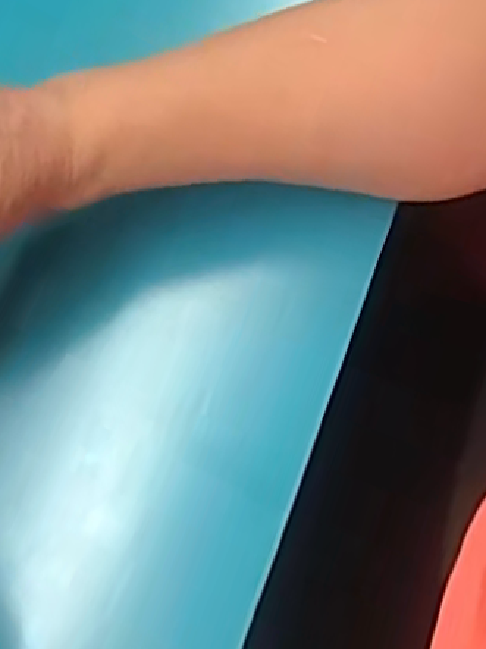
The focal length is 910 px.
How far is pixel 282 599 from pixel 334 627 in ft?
0.11

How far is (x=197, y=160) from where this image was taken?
1.071 feet

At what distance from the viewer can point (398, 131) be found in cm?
32.6

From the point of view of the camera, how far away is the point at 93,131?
0.31 m

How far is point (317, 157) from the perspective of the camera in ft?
1.09

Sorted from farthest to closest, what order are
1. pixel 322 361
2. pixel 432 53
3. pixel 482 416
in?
pixel 482 416 > pixel 322 361 > pixel 432 53

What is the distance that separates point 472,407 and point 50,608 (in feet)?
0.93

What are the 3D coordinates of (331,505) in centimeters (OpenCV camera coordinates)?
(5.3, 10.5, 58.4)

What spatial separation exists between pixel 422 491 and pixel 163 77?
34.7cm

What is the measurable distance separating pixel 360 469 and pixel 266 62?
0.33 m

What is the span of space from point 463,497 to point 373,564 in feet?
0.22

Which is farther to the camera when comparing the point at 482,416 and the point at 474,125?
the point at 482,416

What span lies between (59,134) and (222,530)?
0.492ft

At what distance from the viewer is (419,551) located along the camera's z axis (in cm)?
57.9

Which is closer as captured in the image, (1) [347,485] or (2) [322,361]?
(2) [322,361]

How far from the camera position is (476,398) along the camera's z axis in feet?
1.83

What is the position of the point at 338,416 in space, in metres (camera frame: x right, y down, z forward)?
(0.058, 0.053, 0.578)

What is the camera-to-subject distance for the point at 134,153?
318mm

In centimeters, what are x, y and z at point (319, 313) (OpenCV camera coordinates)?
(3.2, -0.6, 38.7)

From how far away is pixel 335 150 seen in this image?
13.08 inches

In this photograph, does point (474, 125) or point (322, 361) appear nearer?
point (474, 125)

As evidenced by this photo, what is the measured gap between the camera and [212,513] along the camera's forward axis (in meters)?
0.34

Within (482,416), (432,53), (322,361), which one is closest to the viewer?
(432,53)
